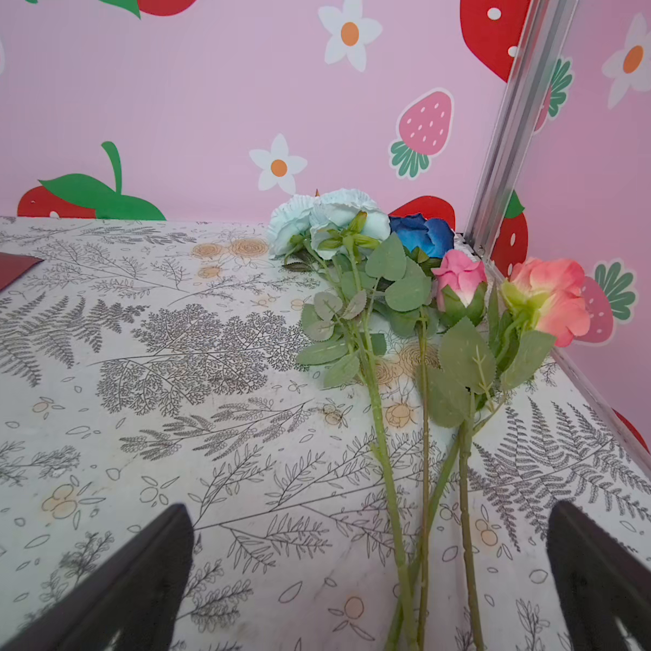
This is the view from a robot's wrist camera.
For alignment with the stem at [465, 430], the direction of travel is right.
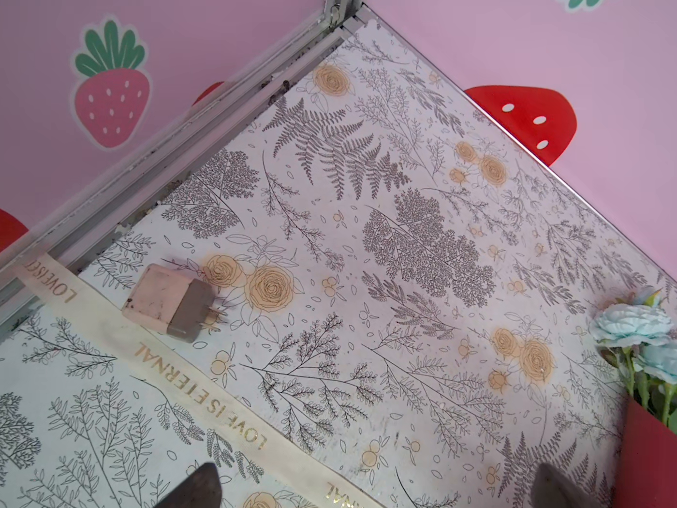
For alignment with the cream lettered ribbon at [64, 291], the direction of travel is left.
